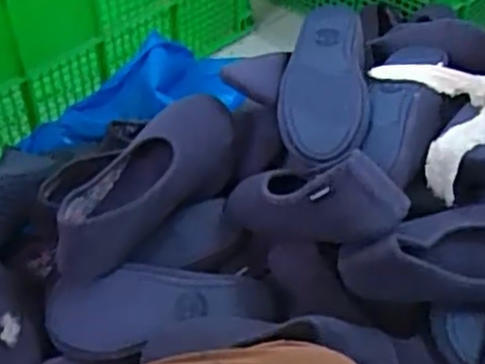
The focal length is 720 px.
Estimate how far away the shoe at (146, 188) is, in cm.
82.0
